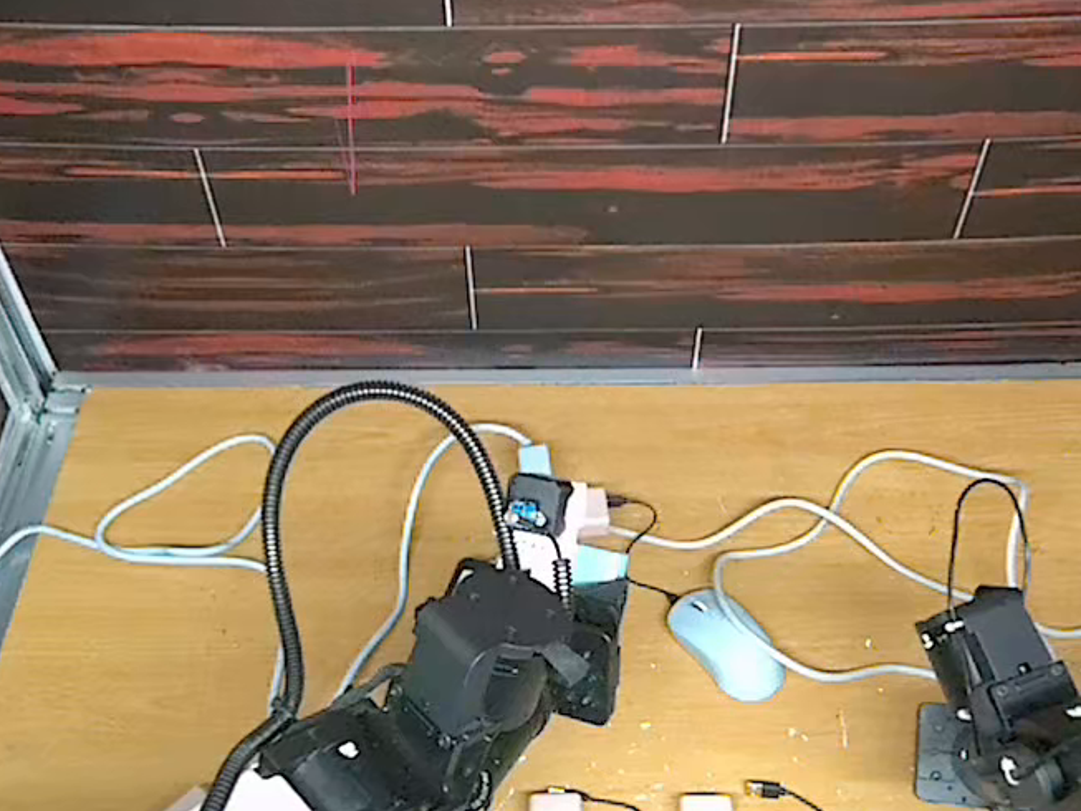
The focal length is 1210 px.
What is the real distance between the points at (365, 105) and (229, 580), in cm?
42.9
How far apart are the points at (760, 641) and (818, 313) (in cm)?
38.1
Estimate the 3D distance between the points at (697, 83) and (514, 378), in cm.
36.9
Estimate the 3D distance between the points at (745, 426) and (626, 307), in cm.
16.6
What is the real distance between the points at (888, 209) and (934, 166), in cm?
5.5
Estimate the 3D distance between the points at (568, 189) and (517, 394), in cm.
23.0
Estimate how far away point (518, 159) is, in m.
1.044
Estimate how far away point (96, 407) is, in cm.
121.9
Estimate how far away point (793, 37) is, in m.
0.960
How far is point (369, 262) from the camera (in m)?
1.141
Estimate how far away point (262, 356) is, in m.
1.258
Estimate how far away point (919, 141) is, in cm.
103.7
